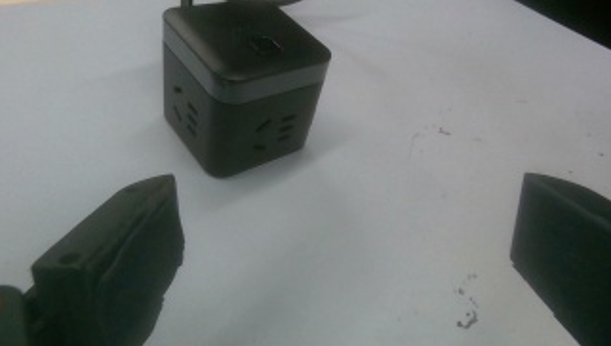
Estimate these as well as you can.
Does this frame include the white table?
yes
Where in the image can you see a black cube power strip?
(246, 88)
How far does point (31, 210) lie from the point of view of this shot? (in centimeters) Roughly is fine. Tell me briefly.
The distance between the lens and point (31, 210) is 16 centimetres.
